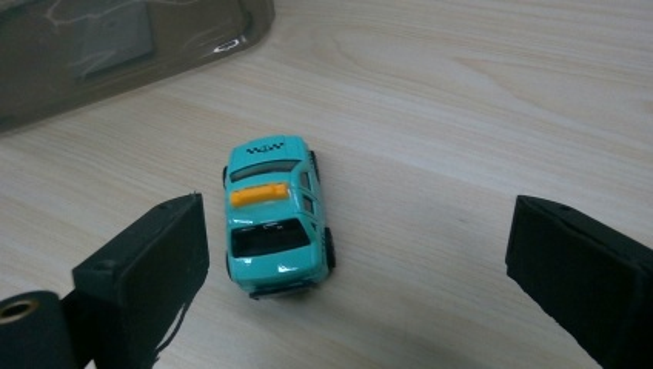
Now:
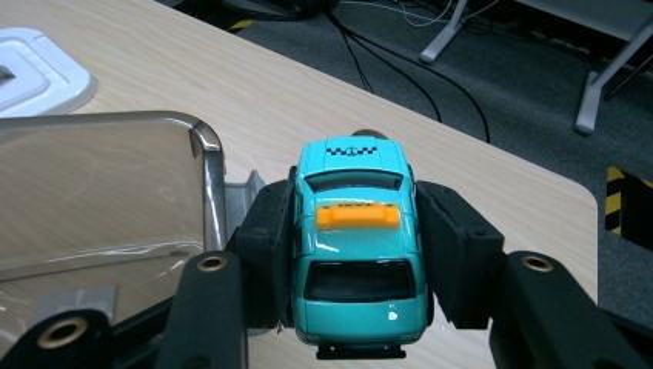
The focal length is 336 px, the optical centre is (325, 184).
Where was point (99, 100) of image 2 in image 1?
out of view
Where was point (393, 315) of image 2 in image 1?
moved
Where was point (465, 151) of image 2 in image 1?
out of view
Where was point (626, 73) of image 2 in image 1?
out of view
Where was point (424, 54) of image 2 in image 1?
out of view
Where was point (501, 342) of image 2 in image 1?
on the gripper
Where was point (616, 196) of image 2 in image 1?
out of view
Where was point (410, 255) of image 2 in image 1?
moved
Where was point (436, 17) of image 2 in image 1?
out of view
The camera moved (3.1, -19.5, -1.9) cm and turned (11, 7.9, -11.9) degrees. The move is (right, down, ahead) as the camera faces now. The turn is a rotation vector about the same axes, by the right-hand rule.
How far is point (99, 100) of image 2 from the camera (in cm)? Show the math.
In image 1: out of view, so can't triangulate
Depth by eye ~ 36.9 cm
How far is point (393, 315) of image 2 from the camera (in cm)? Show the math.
In image 1: it moved, so can't triangulate
Depth by eye ~ 7.3 cm
